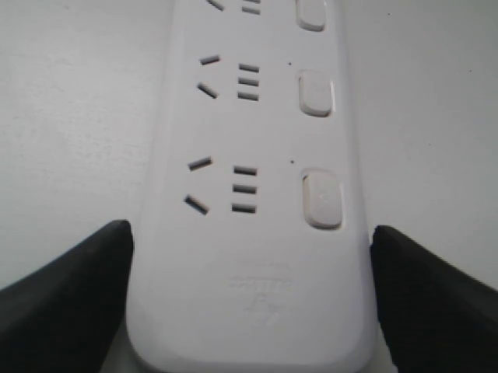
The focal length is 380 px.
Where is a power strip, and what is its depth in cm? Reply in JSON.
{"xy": [251, 280], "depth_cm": 9.0}
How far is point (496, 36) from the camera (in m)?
0.213
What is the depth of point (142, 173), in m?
0.127
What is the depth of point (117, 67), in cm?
14.1
